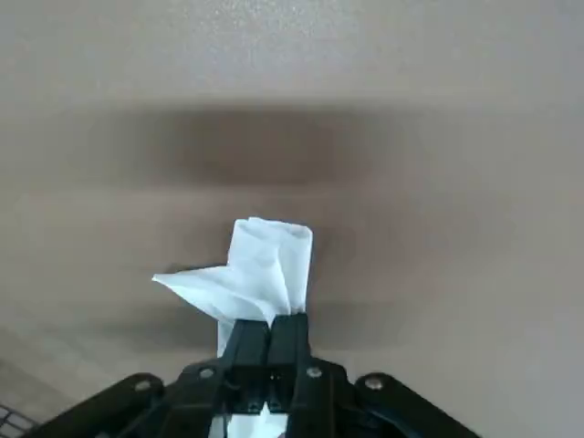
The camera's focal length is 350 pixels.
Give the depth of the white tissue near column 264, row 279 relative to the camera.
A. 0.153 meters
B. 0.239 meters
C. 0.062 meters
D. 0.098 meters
A.

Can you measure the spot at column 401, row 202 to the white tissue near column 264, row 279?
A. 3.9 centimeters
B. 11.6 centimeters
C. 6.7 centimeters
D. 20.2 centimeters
C.

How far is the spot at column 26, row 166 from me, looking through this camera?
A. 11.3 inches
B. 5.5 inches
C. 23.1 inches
B.

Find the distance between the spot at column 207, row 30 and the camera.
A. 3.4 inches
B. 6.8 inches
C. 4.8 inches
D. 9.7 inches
C.

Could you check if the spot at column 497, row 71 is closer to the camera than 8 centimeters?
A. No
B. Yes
A.

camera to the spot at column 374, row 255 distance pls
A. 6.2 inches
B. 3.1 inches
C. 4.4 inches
A.

